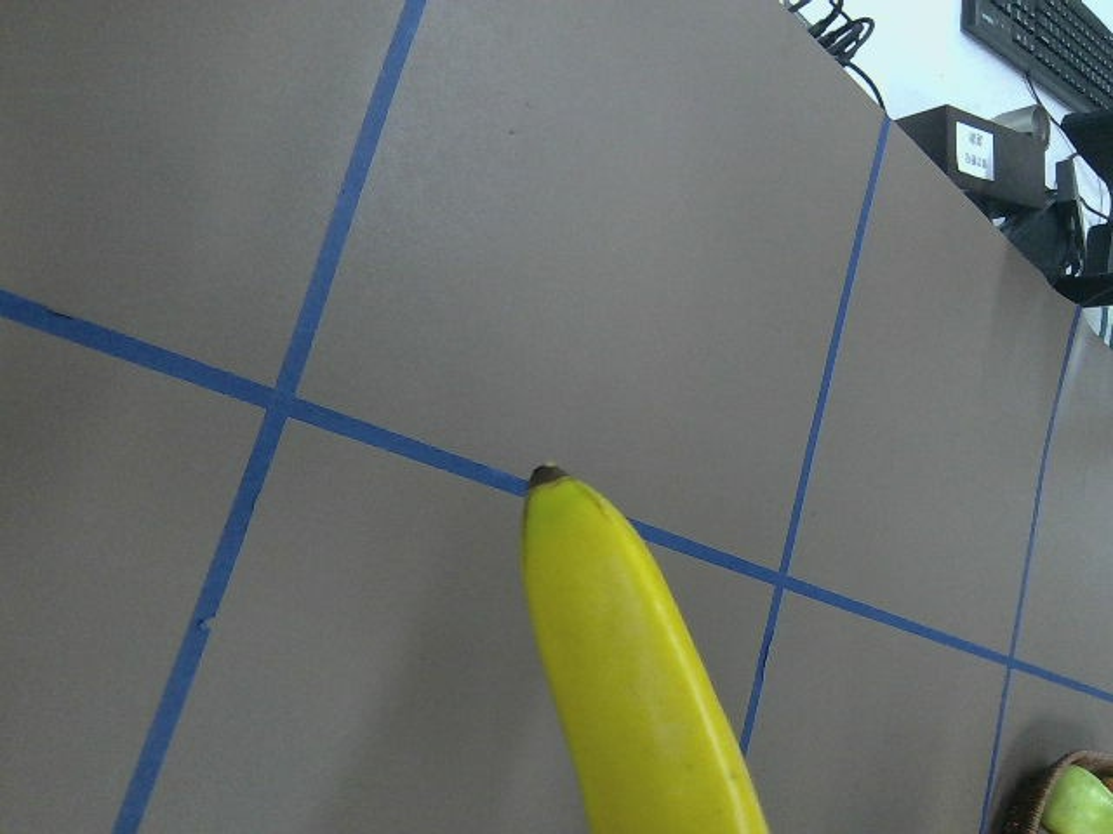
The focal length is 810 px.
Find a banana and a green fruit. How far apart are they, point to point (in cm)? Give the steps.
Banana: at (658, 763), depth ≈ 13.4 cm
Green fruit: at (1080, 803), depth ≈ 80.1 cm
Difference across the image ≈ 60.3 cm
Depth difference = 80.1 − 13.4 = 66.7 cm
Distance = √(difference across the image² + depth difference²) = √(60.3² + 66.7²) = 89.9 cm
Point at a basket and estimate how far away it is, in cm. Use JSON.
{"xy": [1026, 808], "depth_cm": 83.1}
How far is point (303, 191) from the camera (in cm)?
38.2
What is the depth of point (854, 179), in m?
0.65
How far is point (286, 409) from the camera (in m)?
0.38
